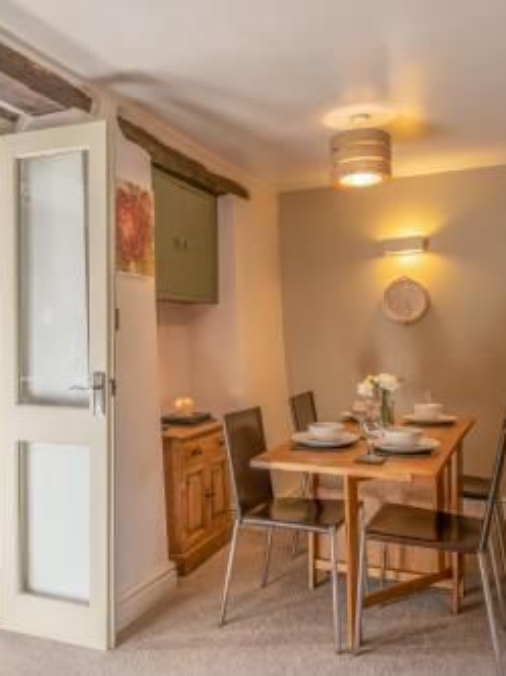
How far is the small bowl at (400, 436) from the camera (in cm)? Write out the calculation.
Edge pixels: (379, 436), (422, 436)
True span ≈ 17.9 cm
Span in pixels = 422 - 379 = 43 px
Focal length ≈ 680 px
Distance = focal length * true span / span in pixels = 680 * 17.9 / 43 = 283.1 cm
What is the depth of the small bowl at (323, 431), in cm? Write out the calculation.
Edge pixels: (307, 429), (343, 431)
True span ≈ 16.1 cm
Span in pixels = sqrt((343 - 307)^2 + (431 - 429)^2) = 36 px
Distance = focal length * true span / span in pixels = 680 * 16.1 / 36 = 304.1 cm
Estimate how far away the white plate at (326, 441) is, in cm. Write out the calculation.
Edge pixels: (291, 440), (358, 440)
True span ≈ 29.1 cm
Span in pixels = 358 - 291 = 67 px
Distance = focal length * true span / span in pixels = 680 * 29.1 / 67 = 295.3 cm
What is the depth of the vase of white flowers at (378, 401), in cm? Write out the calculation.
Edge pixels: (381, 372), (381, 425)
True span ≈ 23.9 cm
Span in pixels = 425 - 372 = 53 px
Distance = focal length * true span / span in pixels = 680 * 23.9 / 53 = 306.6 cm
